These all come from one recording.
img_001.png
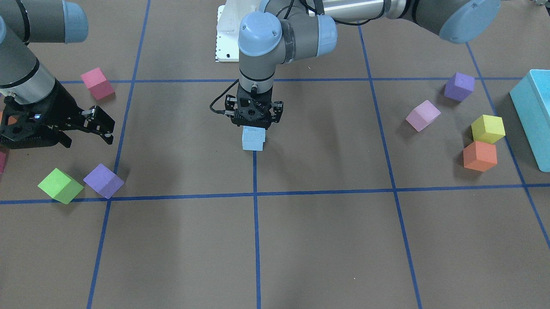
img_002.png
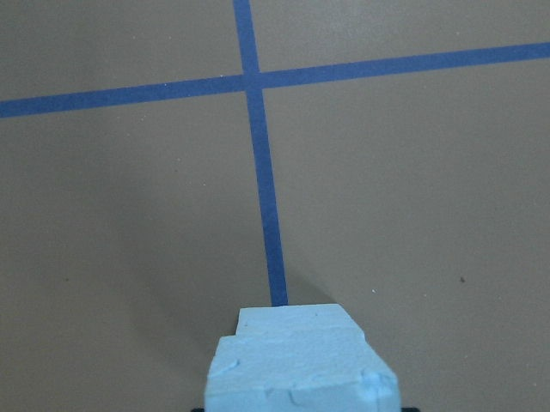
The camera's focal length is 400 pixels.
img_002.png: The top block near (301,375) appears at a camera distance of 13.3 centimeters.
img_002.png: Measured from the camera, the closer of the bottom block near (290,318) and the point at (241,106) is the bottom block near (290,318).
